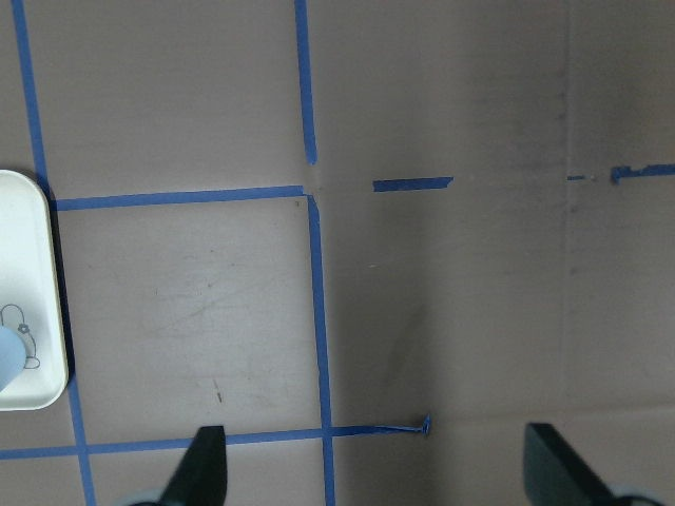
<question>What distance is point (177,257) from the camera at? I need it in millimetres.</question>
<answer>453 mm</answer>
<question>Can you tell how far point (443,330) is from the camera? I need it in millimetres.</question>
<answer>474 mm</answer>
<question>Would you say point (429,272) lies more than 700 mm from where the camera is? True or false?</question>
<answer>false</answer>
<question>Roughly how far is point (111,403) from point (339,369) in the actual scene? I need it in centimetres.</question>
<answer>22.3 cm</answer>
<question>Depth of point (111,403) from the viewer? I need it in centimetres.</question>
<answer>47.2 cm</answer>
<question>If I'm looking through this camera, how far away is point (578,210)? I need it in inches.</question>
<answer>18.1 in</answer>
